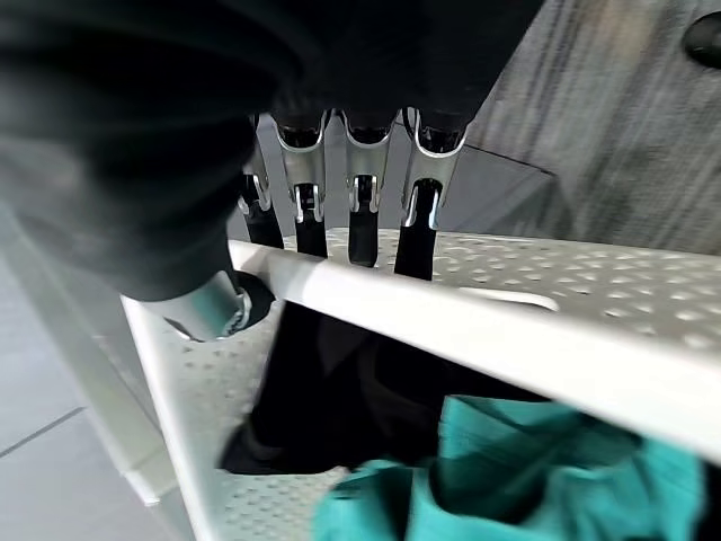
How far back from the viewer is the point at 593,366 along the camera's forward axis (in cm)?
6.7

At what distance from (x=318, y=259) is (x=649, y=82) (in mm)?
675

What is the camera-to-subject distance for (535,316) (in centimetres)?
7.4

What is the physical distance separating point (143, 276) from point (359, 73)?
0.057 m

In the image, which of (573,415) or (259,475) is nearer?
(573,415)

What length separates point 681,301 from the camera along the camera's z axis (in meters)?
0.116

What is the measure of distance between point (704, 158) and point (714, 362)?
0.679 metres

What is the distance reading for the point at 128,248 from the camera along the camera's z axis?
6.3cm

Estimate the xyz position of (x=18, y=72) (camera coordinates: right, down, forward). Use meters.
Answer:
(-0.037, -0.025, 0.040)

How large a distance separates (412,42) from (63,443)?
101.6 cm

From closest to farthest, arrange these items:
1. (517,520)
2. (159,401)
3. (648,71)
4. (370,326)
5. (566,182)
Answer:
(370,326) → (517,520) → (159,401) → (648,71) → (566,182)

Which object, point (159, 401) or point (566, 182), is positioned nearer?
point (159, 401)

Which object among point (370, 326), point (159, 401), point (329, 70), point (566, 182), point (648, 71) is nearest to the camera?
point (329, 70)

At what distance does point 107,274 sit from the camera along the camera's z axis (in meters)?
0.069

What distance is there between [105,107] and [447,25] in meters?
0.055

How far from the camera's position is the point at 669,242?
0.588m

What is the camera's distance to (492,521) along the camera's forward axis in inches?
4.77

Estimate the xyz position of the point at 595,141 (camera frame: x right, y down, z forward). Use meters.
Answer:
(0.419, -0.241, 0.594)

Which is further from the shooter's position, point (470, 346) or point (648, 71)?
point (648, 71)

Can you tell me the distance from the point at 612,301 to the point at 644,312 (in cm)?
1.3

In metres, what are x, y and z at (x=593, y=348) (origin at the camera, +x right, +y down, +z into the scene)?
(0.047, 0.012, 0.067)

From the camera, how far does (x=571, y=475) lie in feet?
0.403

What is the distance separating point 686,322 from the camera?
0.100 meters
